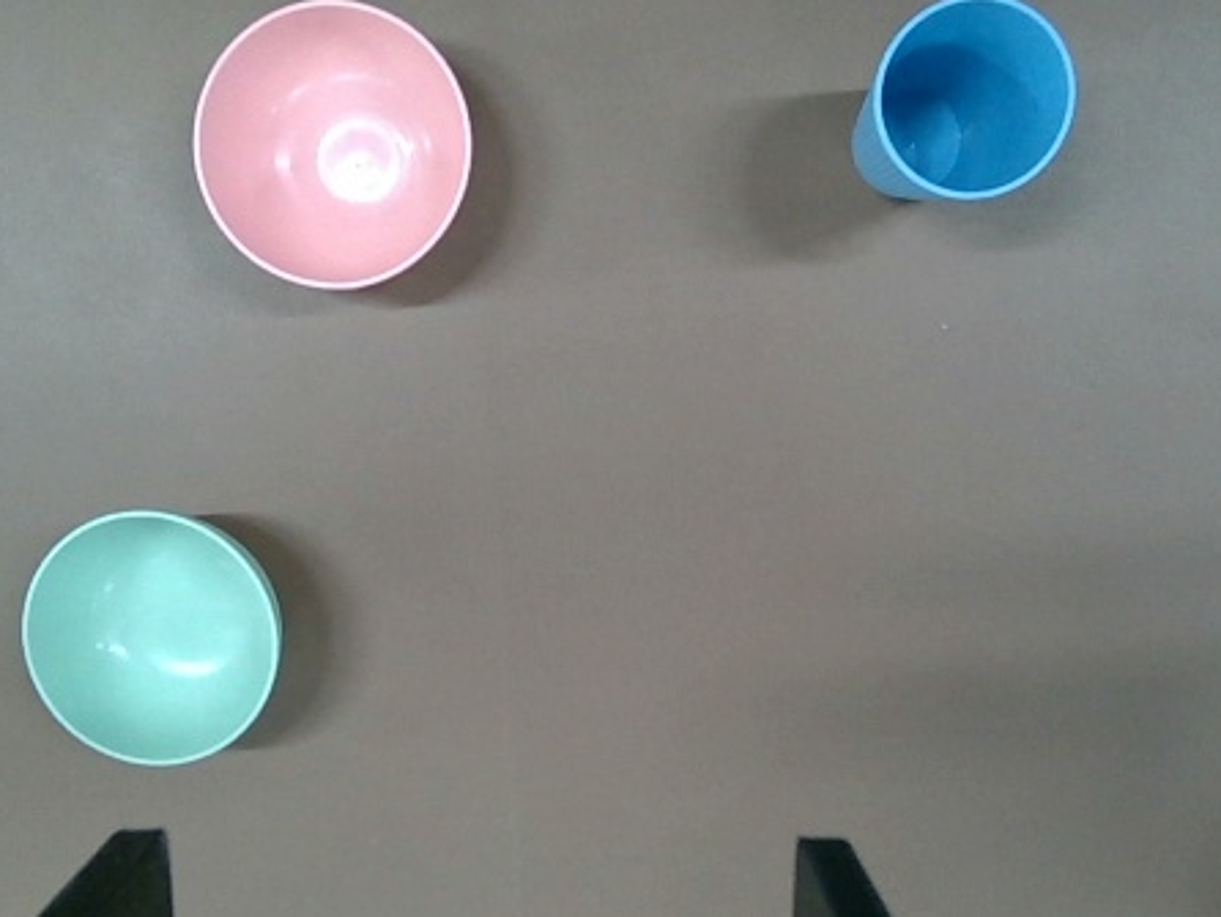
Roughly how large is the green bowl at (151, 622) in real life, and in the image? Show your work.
Real size ≈ 13.1 cm
Opposite edges: (23, 639), (280, 639)
Apparent size = 280 - 23 = 257 px
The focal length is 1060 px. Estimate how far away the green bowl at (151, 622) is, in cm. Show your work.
Distance from the camera = focal length · real size / apparent size = 1060 · 13.1 / 257 = 54.0 cm
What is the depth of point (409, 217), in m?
0.545
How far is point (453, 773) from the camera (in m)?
0.595
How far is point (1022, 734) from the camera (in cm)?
57.5
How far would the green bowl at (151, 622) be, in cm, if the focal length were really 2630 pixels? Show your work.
Distance from the camera = focal length · real size / apparent size = 2630 · 13.1 / 257 = 134.1 cm
